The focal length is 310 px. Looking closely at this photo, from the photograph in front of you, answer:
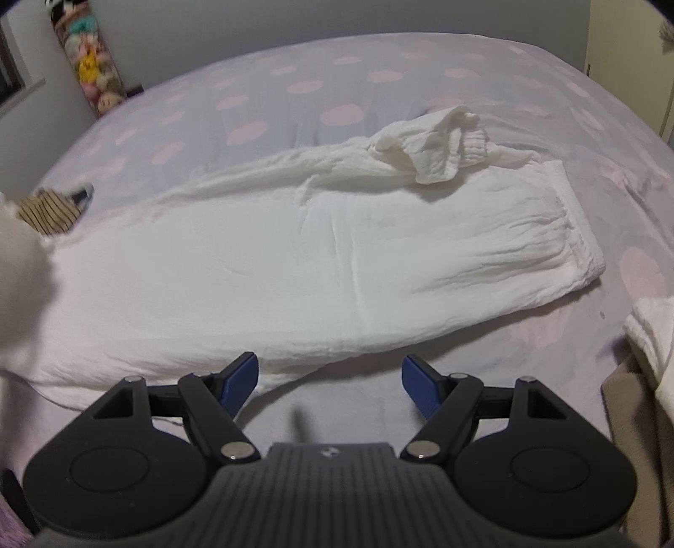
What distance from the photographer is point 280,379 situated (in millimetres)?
202

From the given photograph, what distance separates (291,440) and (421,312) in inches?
4.73

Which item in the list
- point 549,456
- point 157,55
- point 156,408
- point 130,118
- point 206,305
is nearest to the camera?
point 549,456

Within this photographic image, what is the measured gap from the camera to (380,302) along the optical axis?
0.707 ft

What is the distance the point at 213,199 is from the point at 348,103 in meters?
0.27

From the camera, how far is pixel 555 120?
349 mm

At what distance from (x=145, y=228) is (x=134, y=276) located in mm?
78

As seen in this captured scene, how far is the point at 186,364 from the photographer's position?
21.0 cm

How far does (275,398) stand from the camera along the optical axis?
0.20 metres

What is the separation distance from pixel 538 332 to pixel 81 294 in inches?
17.94

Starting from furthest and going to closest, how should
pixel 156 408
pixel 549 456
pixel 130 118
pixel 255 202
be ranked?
pixel 130 118 > pixel 255 202 > pixel 156 408 > pixel 549 456

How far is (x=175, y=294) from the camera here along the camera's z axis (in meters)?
0.26

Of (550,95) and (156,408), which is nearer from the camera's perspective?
(156,408)

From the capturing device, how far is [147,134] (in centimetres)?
54.9

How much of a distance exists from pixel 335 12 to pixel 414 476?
192.9 cm

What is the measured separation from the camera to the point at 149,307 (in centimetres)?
25.7

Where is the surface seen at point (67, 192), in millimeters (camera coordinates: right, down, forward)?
(-518, -177, 435)

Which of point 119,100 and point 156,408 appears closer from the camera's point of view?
point 156,408

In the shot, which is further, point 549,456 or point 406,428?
point 406,428

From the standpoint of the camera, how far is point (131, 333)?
0.24 meters

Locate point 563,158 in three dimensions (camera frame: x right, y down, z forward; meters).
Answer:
(0.293, -0.157, 0.293)

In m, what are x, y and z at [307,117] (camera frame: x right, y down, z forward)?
(-0.035, -0.247, 0.425)

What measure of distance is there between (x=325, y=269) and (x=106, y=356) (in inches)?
8.37
